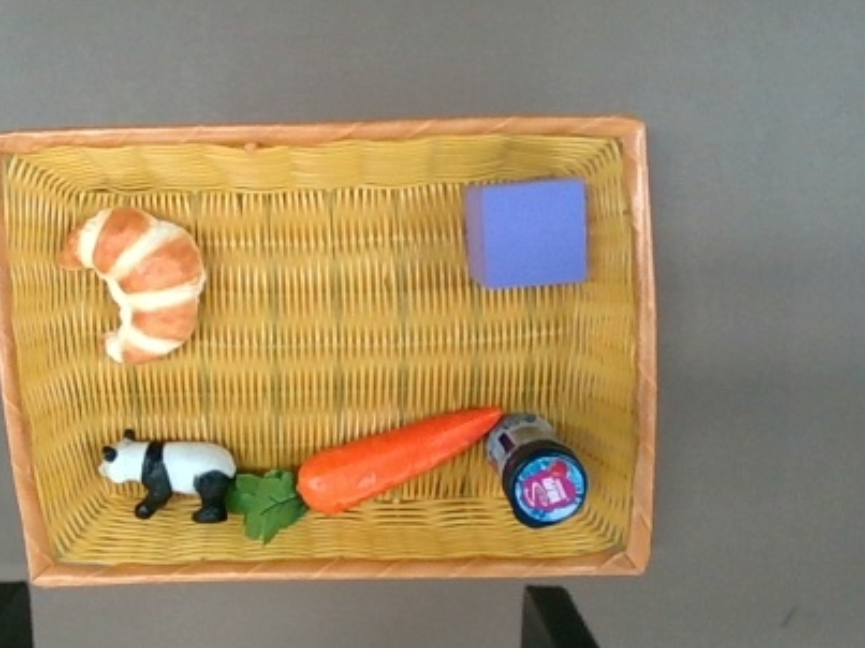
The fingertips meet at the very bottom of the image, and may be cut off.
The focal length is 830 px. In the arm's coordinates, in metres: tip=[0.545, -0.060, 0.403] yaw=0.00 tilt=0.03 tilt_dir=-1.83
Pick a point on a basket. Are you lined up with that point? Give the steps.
Basket: pixel (348, 327)
Spot straight below the gripper: (318, 344)
Gap right in the picture ≈ 0.020 m
Gap up in the picture ≈ 0.012 m
Picture right, in the arm's axes = (cos(yaw), sin(yaw)) = (cos(0.00), sin(0.00)) = (1.000, 0.000)
Picture up, in the arm's axes = (-sin(yaw), cos(yaw)) = (0.000, 1.000)
Move = gap right × picture right + gap up × picture up = 0.020 × (1.000, 0.000) + 0.012 × (0.000, 1.000) = (0.020, 0.012) m
Target = tip + move = (0.545, -0.060) + (0.020, 0.012) = (0.565, -0.048) m
Distance to move = √(0.020² + 0.012²) = 0.023 m
Lined up (within 0.02 m)? 0.023 ≥ 0.02, so no
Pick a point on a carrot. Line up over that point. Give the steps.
Carrot: pixel (348, 473)
Spot straight below the gripper: (318, 344)
Gap right in the picture ≈ 0.018 m
Gap up in the picture ≈ -0.080 m
Picture right, in the arm's axes = (cos(yaw), sin(yaw)) = (cos(0.00), sin(0.00)) = (1.000, 0.000)
Picture up, in the arm's axes = (-sin(yaw), cos(yaw)) = (0.000, 1.000)
Move = gap right × picture right + gap up × picture up = 0.018 × (1.000, 0.000) + (-0.080) × (0.000, 1.000) = (0.018, -0.080) m
Target = tip + move = (0.545, -0.060) + (0.018, -0.080) = (0.563, -0.140) m
Distance to move = √(0.018² + (-0.080)²) = 0.082 m
Already lined up (within 0.02 m)? 0.082 ≥ 0.02, so no
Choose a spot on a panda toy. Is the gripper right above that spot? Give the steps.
Panda toy: pixel (177, 466)
Spot straight below the gripper: (318, 344)
Gap right in the picture ≈ -0.094 m
Gap up in the picture ≈ -0.075 m
Picture right, in the arm's axes = (cos(yaw), sin(yaw)) = (cos(0.00), sin(0.00)) = (1.000, 0.000)
Picture up, in the arm's axes = (-sin(yaw), cos(yaw)) = (0.000, 1.000)
Move = gap right × picture right + gap up × picture up = -0.094 × (1.000, 0.000) + (-0.075) × (0.000, 1.000) = (-0.094, -0.075) m
Target = tip + move = (0.545, -0.060) + (-0.094, -0.075) = (0.451, -0.135) m
Distance to move = √((-0.094)² + (-0.075)²) = 0.120 m
Lined up (within 0.02 m)? 0.120 ≥ 0.02, so no
